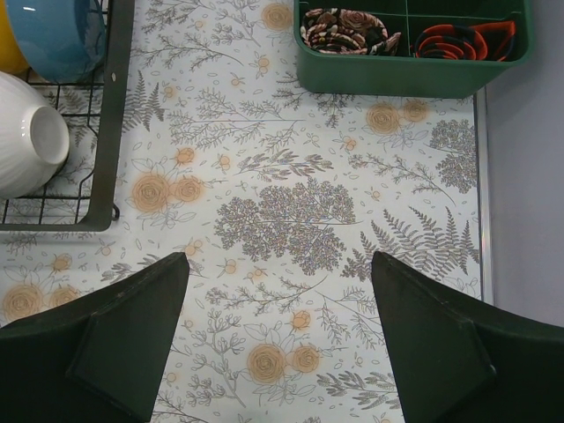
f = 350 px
**Tell me if the point at x=155, y=17 is nearer to the camera than 60 centimeters. Reply YES or NO.**
YES

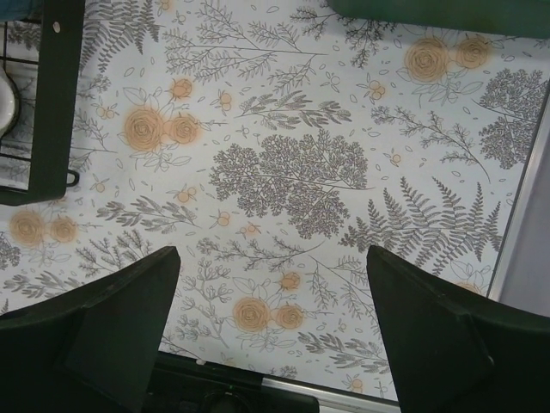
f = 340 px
**Tell me if the point at x=137, y=385 is nearer to the camera than 5.8 centimeters. Reply YES or NO.**
NO

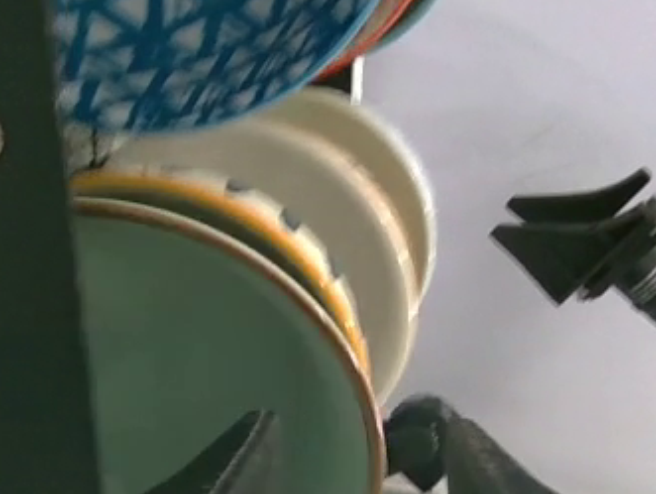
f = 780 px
**Tell me if the point at x=381, y=185 is nearer to the camera than 12 centimeters. Reply YES or NO.**
NO

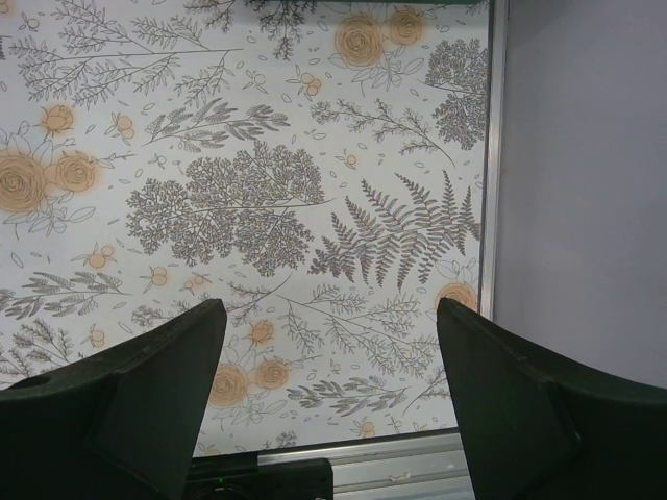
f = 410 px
**Tell me if the point at x=4, y=116 is nearer to the camera than 10 centimeters. Reply YES or NO.**
NO

